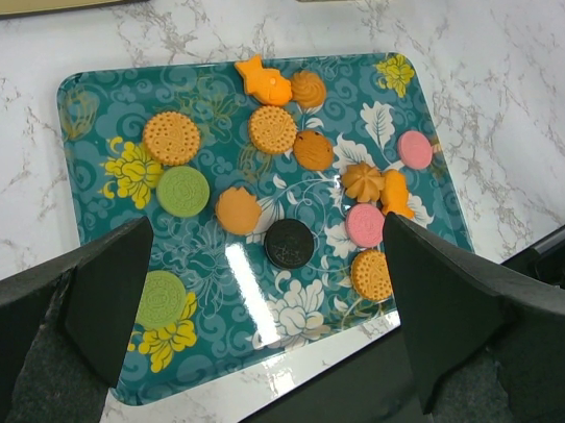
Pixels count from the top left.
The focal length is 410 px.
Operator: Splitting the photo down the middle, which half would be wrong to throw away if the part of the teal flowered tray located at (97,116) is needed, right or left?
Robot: left
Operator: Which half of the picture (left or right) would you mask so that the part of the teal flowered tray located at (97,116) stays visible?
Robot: right
